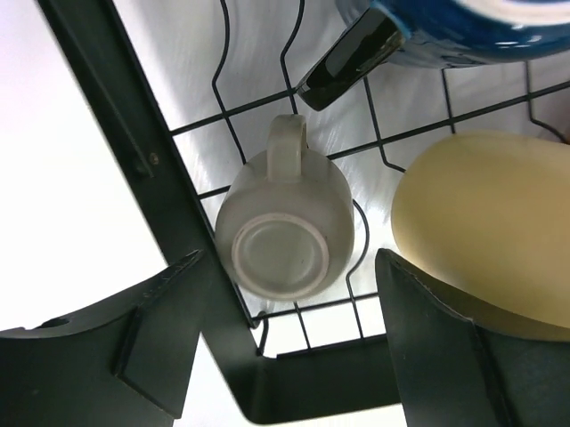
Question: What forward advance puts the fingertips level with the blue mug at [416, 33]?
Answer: 1.1 centimetres

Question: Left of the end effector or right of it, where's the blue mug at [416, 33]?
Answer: right

